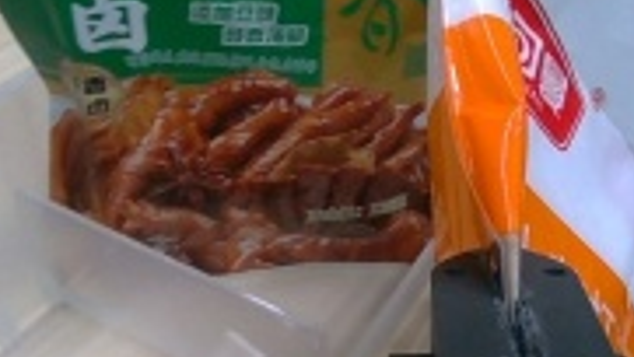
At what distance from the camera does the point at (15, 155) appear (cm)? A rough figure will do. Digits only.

29

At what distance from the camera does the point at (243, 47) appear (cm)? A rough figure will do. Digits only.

26

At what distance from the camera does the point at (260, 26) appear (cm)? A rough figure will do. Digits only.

26

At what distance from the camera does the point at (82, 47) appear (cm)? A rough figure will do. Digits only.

26

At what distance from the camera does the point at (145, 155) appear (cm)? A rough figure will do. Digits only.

29

